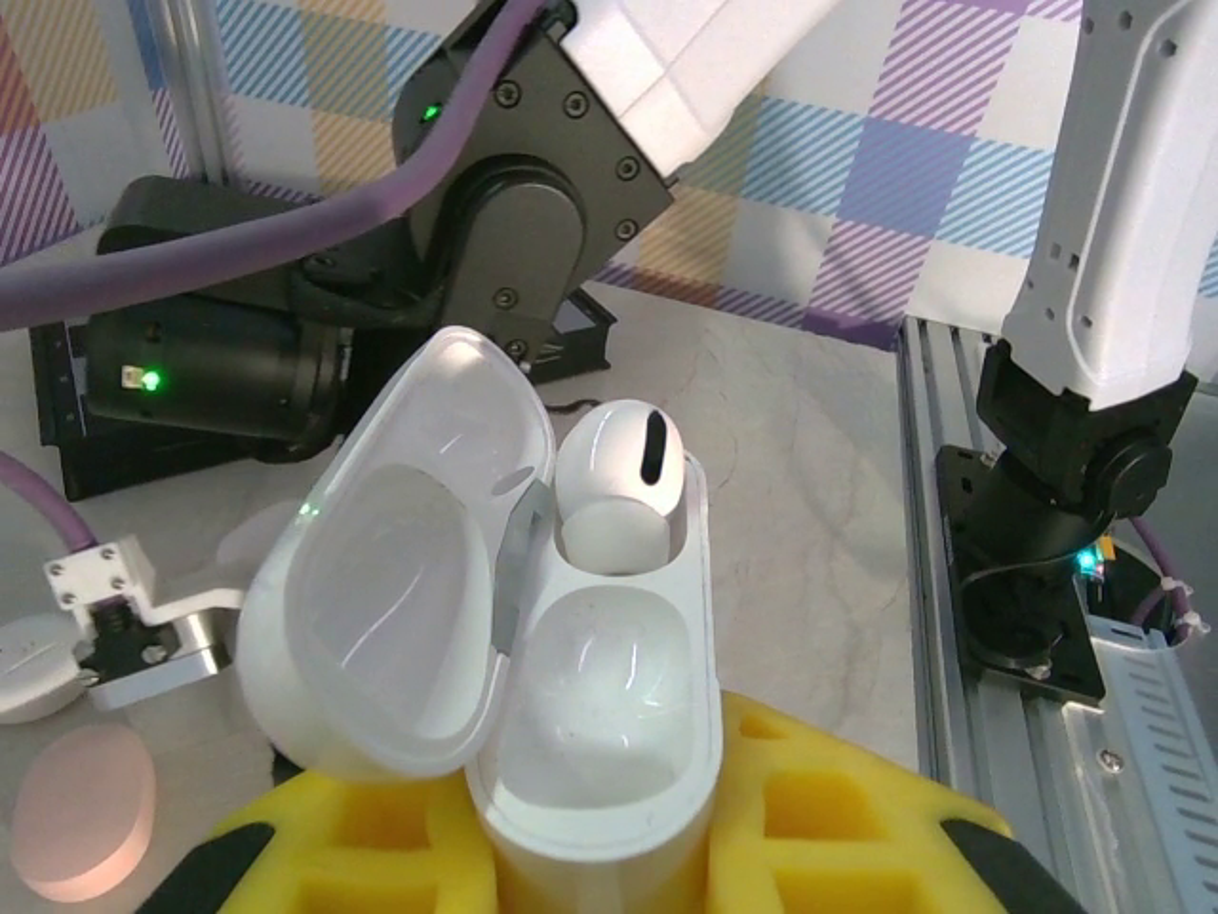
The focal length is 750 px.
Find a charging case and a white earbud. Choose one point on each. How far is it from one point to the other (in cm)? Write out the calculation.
Charging case: pixel (425, 638), depth ≈ 6.3 cm
White earbud: pixel (619, 475), depth ≈ 8.2 cm
Difference across the image ≈ 2.1 cm
Depth difference = 8.2 − 6.3 = 1.9 cm
Total distance = √(difference across the image² + depth difference²) = √(2.1² + 1.9²) = 2.8 cm
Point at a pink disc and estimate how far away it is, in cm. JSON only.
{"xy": [86, 798], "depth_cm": 26.6}
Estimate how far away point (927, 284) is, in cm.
68.4
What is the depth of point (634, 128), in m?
0.193
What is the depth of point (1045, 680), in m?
0.379
